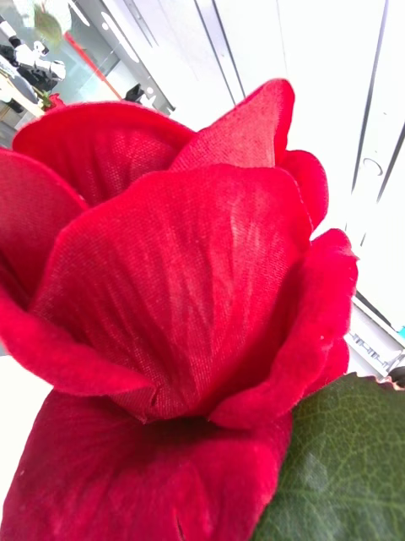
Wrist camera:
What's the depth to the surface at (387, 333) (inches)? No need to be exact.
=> It's 189 inches away.
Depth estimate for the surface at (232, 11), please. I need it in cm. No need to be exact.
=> The depth is 307 centimeters.
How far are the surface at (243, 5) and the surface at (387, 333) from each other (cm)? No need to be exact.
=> I get 445 centimeters.
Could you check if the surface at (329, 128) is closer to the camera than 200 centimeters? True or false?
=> false
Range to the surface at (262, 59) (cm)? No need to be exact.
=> Around 326 centimeters.
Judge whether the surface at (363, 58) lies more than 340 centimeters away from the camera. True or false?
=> false
